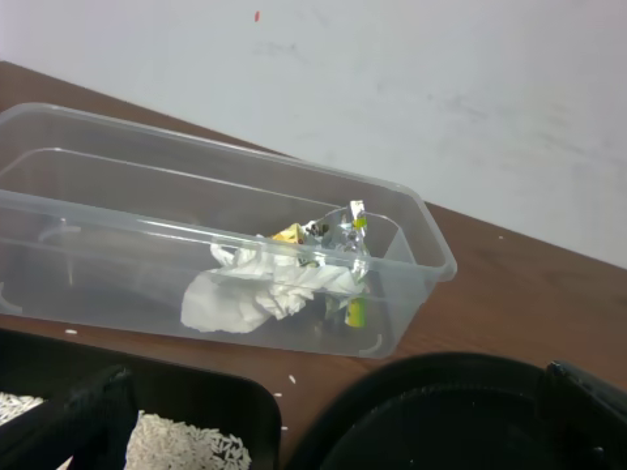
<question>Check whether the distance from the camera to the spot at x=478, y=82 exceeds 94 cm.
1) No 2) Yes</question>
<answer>1</answer>
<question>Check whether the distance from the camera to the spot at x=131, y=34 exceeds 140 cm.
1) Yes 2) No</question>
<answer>2</answer>
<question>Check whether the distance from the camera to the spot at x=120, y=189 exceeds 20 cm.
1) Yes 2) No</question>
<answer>1</answer>
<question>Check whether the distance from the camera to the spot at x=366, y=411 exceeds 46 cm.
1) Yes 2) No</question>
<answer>2</answer>
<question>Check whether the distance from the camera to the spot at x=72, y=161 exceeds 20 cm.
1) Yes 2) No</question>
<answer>1</answer>
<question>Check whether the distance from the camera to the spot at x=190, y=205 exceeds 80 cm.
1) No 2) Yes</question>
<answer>1</answer>
